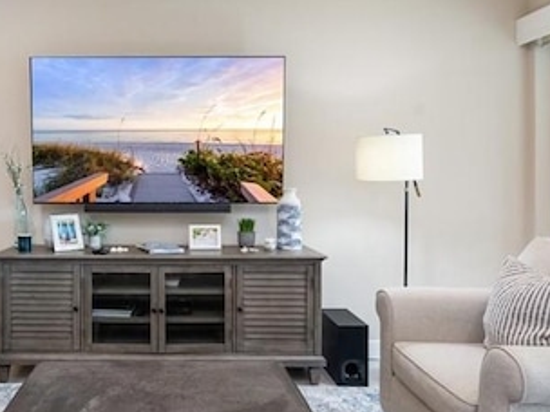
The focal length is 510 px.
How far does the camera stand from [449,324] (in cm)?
240

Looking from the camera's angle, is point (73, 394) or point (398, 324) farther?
point (398, 324)

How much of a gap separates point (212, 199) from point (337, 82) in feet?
3.68

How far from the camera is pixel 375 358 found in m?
3.55

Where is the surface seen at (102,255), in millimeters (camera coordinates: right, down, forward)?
(-971, 279, 2739)

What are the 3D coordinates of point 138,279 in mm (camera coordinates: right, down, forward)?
(-781, 413, 2817)

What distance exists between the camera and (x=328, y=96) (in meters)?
3.43

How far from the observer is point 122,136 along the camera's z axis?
303cm

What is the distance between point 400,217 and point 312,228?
1.88 ft

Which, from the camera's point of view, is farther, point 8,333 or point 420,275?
point 420,275

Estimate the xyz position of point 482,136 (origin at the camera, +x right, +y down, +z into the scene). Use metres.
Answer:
(1.28, -0.47, 3.64)

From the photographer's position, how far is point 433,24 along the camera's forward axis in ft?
11.6

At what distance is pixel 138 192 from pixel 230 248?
2.19 feet

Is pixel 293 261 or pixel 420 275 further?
pixel 420 275

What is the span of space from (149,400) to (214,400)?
223 millimetres

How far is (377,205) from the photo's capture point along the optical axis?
139 inches

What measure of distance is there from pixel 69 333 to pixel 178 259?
2.39 feet

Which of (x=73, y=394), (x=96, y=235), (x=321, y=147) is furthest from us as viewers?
(x=321, y=147)

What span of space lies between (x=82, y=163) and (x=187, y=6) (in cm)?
123

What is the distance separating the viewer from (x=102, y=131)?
118 inches

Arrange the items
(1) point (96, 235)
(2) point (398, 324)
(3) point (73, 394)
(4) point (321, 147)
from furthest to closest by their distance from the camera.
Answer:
(4) point (321, 147) → (1) point (96, 235) → (2) point (398, 324) → (3) point (73, 394)

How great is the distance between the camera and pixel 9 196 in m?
3.01

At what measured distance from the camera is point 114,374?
75.1 inches
